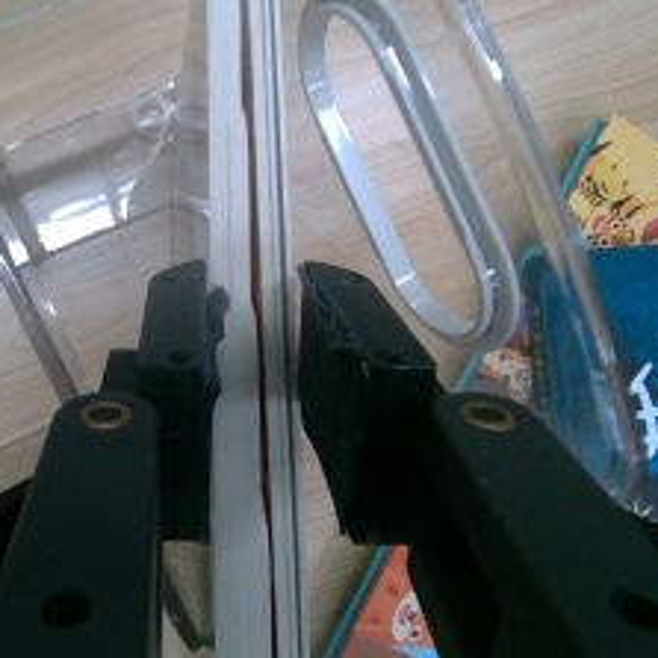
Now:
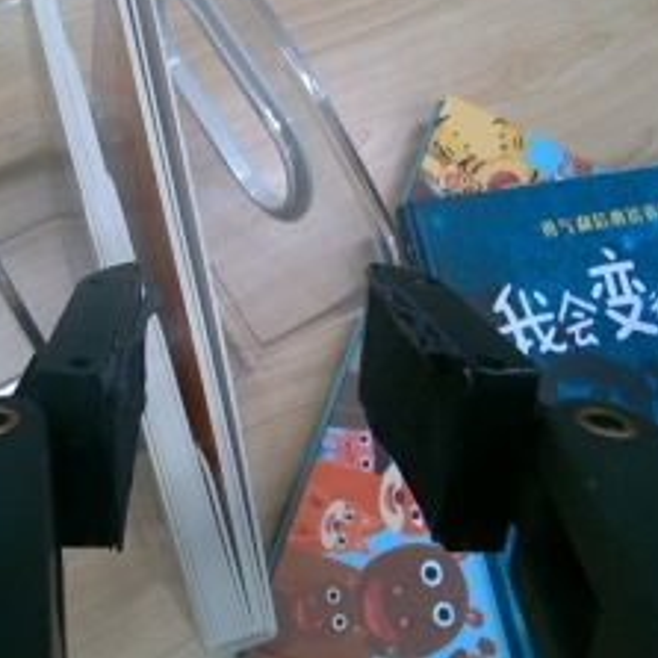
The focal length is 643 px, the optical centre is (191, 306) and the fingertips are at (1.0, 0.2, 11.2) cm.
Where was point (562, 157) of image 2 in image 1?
out of view
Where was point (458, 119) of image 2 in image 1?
[620, 147]
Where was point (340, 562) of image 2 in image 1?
[410, 656]
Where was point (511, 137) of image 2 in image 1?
out of view
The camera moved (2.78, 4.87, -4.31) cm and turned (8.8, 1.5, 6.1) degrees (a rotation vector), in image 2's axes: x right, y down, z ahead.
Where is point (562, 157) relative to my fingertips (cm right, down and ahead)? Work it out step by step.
Same point in image 1: out of view, so can't triangulate
Depth by eye: about 30.5 cm
Right of the camera = (x - centre x) * depth / focal length = (562 - 191) * 30.5 / 643 = 17.6 cm
Down from the camera = (y - centre y) * depth / focal length = (157 - 306) * 30.5 / 643 = -7.1 cm
Offset = (right, down, depth) - fingertips = (17.6, -7.1, 30.5) - (1.0, 0.2, 11.2) = (16.6, -7.3, 19.3) cm
Would closing now pinch that exact spot? no
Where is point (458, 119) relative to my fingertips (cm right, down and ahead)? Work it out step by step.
Same point in image 1: (620, 147)
Lens distortion: small
Without the rotation = (620, 147) rotated by (-8.8, -1.5, -6.1) degrees = (571, 209)
Disparity in x = 571 - 458 = 113 px
Pixels from centre = 571 - 191 = 380 px
Depth = (focal length * move right - pixels from centre * move ahead) / disparity = (643 * 2.78 - 380 * (-4.31)) / 113 = (1787.54 - (-1637.8)) / 113 = 3425.34 / 113 = 30.3 cm
Right of the camera = (x - centre x) * depth / focal length = (458 - 191) * 30.3 / 643 = 12.6 cm
Down from the camera = (y - centre y) * depth / focal length = (119 - 306) * 30.3 / 643 = -8.8 cm
Offset = (right, down, depth) - fingertips = (12.6, -8.8, 30.3) - (1.0, 0.2, 11.2) = (11.6, -9.0, 19.1) cm
Would closing now pinch that exact spot? no
